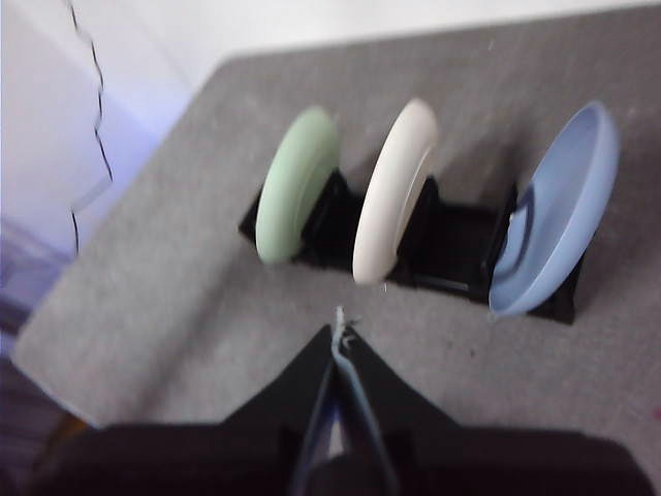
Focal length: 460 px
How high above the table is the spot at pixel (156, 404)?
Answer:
approximately 0.0 in
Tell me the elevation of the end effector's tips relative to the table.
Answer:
approximately 13.8 in
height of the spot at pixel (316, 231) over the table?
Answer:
approximately 1.2 in
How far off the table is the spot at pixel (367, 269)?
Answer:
approximately 3.6 in
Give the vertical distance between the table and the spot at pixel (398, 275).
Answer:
approximately 0.8 in
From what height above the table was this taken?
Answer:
approximately 18.3 in
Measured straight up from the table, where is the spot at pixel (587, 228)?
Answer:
approximately 6.1 in
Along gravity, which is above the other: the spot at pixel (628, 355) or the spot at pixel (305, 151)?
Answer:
the spot at pixel (305, 151)
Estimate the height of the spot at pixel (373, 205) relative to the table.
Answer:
approximately 6.4 in
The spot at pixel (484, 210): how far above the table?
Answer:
approximately 0.6 in
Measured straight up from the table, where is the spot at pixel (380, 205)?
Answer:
approximately 6.2 in
